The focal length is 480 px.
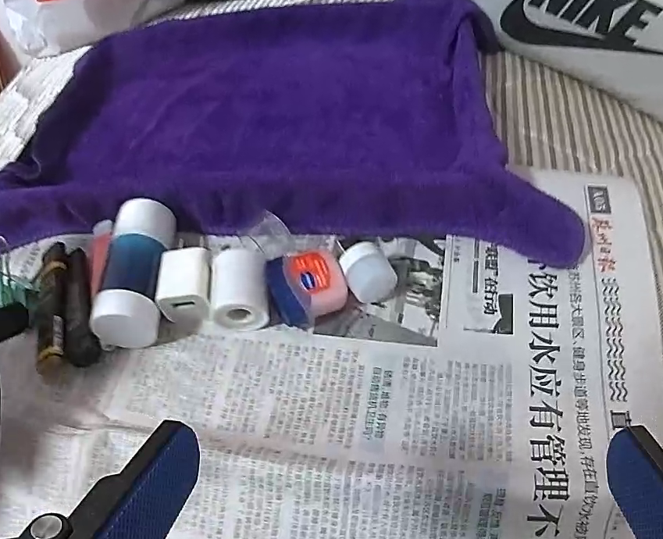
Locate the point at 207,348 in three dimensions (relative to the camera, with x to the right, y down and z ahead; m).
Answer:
(-0.063, 0.039, 0.236)

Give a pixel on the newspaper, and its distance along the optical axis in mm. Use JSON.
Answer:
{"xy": [394, 538], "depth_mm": 171}

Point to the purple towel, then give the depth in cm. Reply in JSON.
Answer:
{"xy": [269, 123], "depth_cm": 32.1}

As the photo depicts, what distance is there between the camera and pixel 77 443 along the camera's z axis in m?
0.21

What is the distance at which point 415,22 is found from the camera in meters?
0.34

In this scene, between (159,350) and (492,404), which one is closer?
(492,404)

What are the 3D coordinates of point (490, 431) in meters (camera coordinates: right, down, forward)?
(0.067, 0.070, 0.190)

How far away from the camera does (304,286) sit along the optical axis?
22.7 centimetres

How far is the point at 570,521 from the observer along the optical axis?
16.1cm

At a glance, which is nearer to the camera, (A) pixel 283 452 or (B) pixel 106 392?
(A) pixel 283 452

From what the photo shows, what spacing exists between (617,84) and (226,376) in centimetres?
32.8

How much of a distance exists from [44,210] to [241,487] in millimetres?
223

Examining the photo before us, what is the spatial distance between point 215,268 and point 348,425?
0.10 m

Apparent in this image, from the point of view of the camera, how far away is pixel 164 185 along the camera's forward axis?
9.98 inches

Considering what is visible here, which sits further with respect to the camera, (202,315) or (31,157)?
(31,157)

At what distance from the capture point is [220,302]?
0.22m

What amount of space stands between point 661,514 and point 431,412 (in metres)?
0.14

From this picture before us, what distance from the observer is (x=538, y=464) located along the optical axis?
17.7 cm

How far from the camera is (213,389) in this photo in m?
0.22
